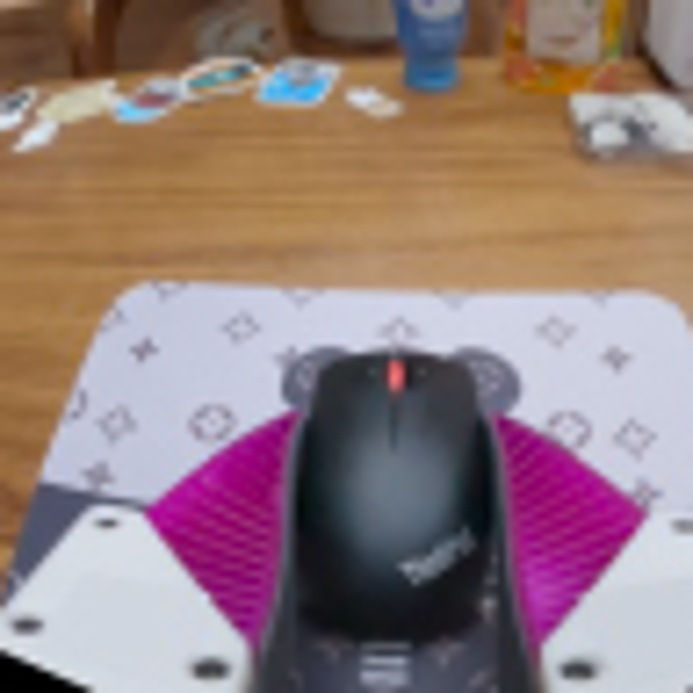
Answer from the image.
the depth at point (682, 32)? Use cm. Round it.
From where the picture was taken, point (682, 32) is about 34 centimetres away.
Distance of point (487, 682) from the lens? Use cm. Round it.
Seen from the camera, point (487, 682) lies at a depth of 17 centimetres.
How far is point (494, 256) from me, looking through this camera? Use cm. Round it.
From the lens, point (494, 256) is about 29 centimetres away.
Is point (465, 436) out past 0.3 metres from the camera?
No
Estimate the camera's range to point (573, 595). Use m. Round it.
The distance between the lens and point (573, 595) is 0.09 metres.
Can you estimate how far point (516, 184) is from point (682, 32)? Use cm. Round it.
From point (682, 32) to point (516, 184) it is 18 centimetres.
